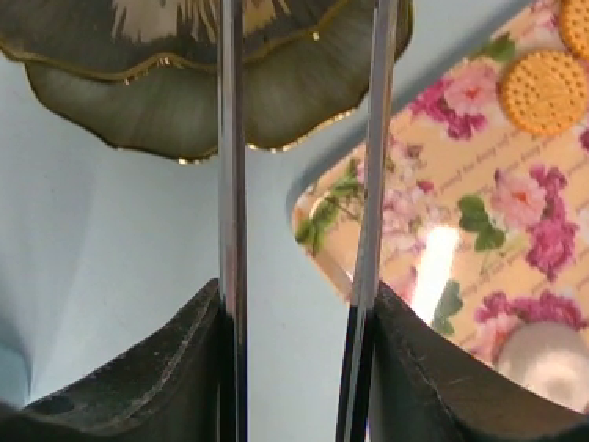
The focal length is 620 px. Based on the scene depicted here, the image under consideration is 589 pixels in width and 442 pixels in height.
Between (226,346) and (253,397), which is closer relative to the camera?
(226,346)

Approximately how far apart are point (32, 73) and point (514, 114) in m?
0.256

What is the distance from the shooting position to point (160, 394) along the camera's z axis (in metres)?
0.080

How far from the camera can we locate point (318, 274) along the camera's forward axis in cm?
36.3

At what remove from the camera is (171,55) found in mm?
207

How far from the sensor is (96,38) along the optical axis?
0.212 metres

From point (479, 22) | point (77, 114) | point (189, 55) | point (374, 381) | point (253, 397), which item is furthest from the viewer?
point (253, 397)

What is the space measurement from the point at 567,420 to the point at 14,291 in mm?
358

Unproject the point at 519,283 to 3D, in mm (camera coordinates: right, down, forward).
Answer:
(132, 37, 359)

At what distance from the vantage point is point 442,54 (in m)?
0.347

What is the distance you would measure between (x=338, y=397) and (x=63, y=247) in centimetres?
18.6

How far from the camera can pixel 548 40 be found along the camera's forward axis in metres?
0.343

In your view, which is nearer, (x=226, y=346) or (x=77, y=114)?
(x=226, y=346)

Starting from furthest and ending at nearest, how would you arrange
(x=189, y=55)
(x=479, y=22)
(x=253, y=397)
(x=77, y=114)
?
(x=253, y=397) → (x=479, y=22) → (x=77, y=114) → (x=189, y=55)

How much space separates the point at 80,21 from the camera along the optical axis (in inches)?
8.49

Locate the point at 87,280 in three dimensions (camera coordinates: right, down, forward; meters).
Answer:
(-0.122, 0.035, 0.363)

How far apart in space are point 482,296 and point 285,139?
15.0cm

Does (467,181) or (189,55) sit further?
(467,181)

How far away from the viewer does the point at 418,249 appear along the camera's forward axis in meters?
0.357

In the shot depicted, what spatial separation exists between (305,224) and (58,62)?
6.97 inches

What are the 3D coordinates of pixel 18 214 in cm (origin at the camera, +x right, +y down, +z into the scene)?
(-16.1, -0.4, 35.9)

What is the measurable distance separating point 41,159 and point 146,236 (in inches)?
2.93

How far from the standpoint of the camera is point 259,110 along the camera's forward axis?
328mm
